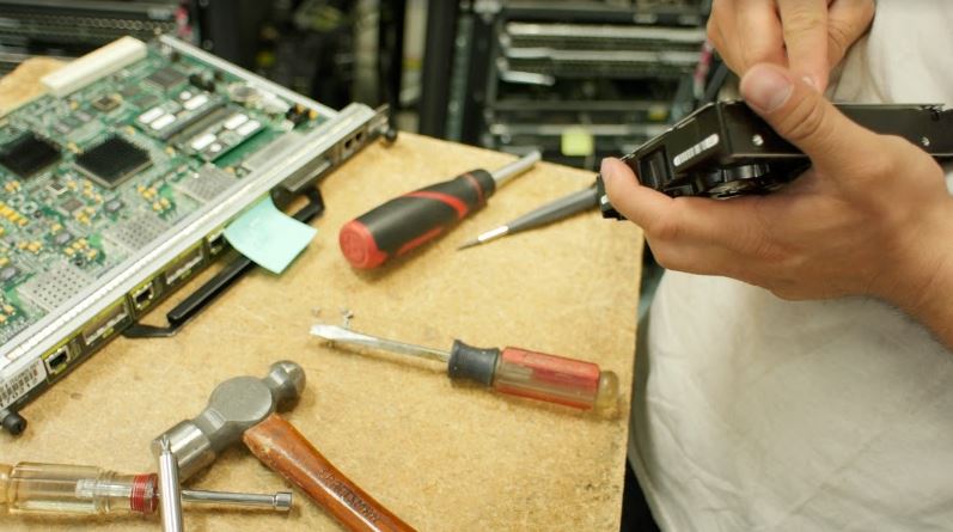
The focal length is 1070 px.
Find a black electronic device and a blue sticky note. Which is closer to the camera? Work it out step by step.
Black electronic device: at (758, 148), depth: about 54.0 cm
Blue sticky note: at (268, 236), depth: about 77.1 cm
Depths: 54.0 < 77.1
Closer to the camera: black electronic device
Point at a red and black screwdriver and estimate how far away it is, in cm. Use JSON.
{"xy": [422, 215], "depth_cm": 78.1}
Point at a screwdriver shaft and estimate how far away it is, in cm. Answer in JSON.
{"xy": [377, 342], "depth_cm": 71.5}
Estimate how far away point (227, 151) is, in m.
0.797
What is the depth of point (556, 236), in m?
0.822
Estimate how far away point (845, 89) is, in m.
0.655
